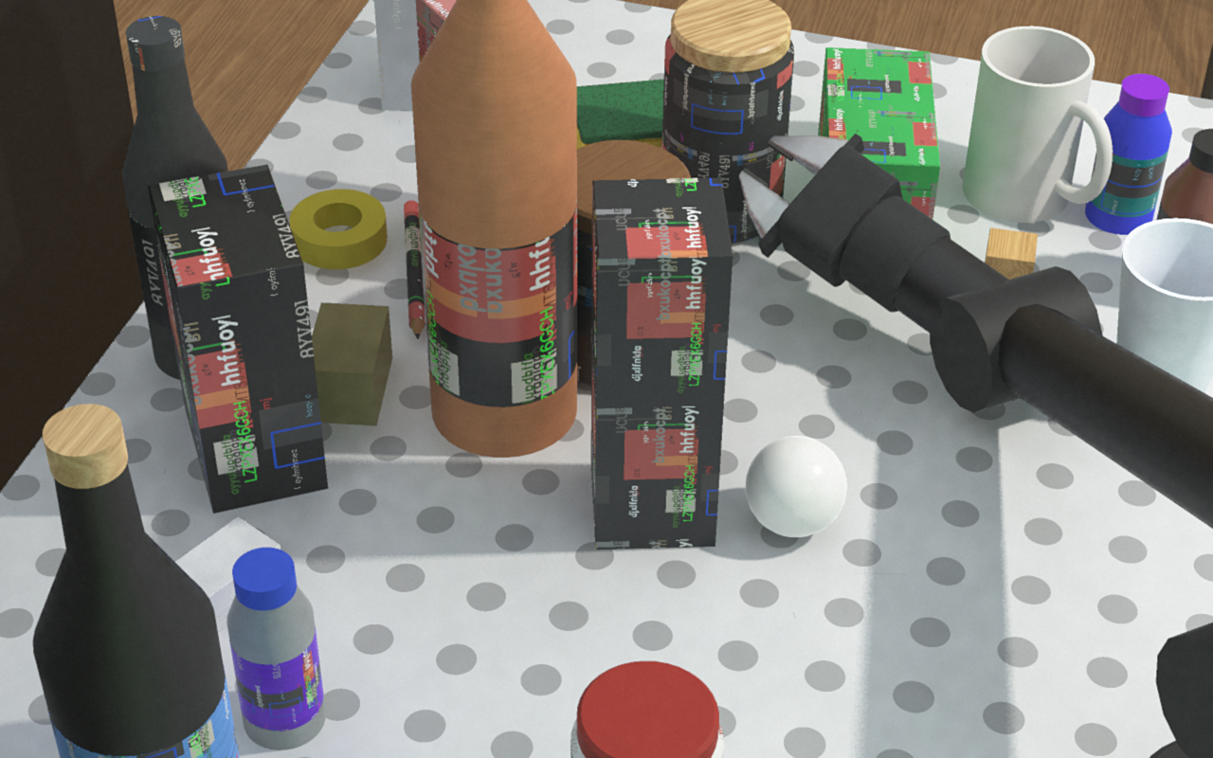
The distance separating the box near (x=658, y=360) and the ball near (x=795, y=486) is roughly 0.12 m.
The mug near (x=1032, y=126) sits 1.37 m from the camera.
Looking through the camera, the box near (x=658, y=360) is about 1.09 m away.
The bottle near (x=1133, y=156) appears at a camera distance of 1.37 m.
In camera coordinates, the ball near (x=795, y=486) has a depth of 1.16 m.
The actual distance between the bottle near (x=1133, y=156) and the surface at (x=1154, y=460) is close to 0.40 m.
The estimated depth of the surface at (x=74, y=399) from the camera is 1.28 m.
